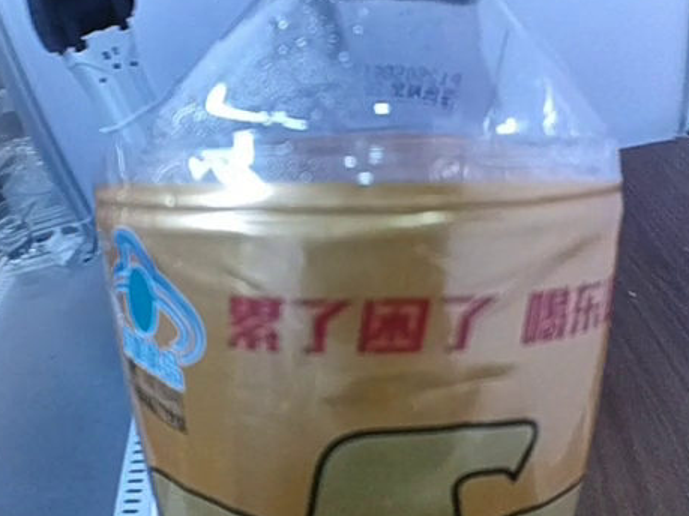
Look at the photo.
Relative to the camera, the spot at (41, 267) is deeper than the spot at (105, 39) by 35.9 centimetres.
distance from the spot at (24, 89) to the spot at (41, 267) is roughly 30.4 centimetres
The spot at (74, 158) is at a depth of 68.4 centimetres.
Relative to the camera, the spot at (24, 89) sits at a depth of 59.6 centimetres.
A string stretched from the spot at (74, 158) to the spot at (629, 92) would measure 85.9 centimetres.
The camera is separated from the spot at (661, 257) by 50.4 centimetres.
